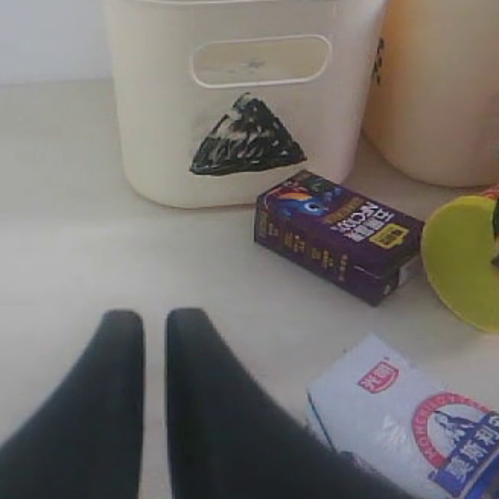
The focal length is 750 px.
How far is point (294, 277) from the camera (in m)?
0.42
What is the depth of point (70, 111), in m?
0.62
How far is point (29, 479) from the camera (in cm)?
6.8
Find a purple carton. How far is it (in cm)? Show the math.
Position in the image: (347, 238)
Endpoints: (266, 192), (413, 272)
Size in pixels = sqrt((413 - 266)^2 + (272 - 192)^2) = 167 px
Real size ≈ 9.3 cm
Distance from the camera = focal length * real size / size in pixels = 750 * 9.3 / 167 = 41.8 cm
